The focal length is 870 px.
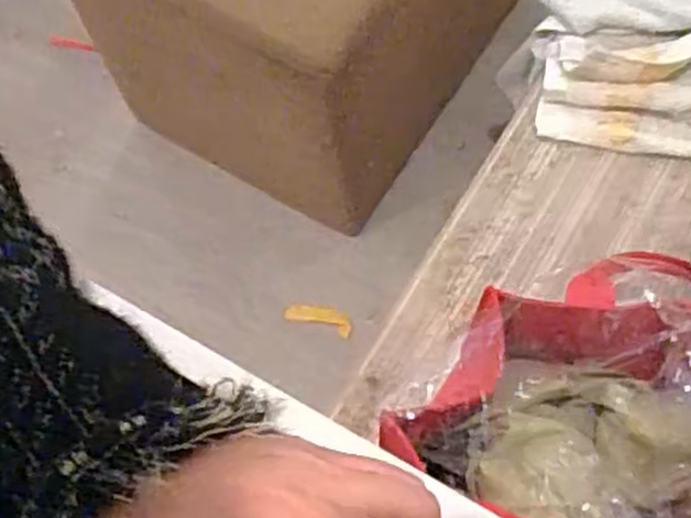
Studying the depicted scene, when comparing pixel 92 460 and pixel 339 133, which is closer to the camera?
pixel 92 460

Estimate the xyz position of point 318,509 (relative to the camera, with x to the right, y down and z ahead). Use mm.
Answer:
(-7, 75, 260)

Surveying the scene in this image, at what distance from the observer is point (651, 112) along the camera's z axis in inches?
33.68

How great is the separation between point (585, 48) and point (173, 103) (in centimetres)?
61.9

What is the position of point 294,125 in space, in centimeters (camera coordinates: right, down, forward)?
(-6.0, -16.7, 112.0)

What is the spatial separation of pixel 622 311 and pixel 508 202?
0.312 metres

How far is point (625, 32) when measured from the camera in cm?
88.5

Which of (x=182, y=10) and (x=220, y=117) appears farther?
(x=220, y=117)

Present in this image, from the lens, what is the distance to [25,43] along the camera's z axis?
1563 mm

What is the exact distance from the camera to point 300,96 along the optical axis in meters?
1.038

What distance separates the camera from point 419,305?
0.814 meters

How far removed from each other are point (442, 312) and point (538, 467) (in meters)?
0.278

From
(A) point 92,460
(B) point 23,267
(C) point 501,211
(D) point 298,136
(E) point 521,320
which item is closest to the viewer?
(A) point 92,460

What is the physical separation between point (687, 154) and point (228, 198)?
78.9 centimetres

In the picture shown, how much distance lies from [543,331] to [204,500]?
33.7 cm

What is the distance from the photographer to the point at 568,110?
2.860ft

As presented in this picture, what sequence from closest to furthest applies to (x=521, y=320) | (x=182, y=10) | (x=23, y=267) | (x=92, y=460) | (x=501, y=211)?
(x=92, y=460), (x=23, y=267), (x=521, y=320), (x=501, y=211), (x=182, y=10)

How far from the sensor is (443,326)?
0.814 meters

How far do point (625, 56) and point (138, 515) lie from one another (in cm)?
74.3

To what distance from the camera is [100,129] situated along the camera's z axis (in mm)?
1500

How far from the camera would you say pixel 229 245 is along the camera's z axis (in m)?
1.401

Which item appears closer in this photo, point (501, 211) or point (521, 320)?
point (521, 320)

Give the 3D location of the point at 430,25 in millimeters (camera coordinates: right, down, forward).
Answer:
(117, -309, 1164)
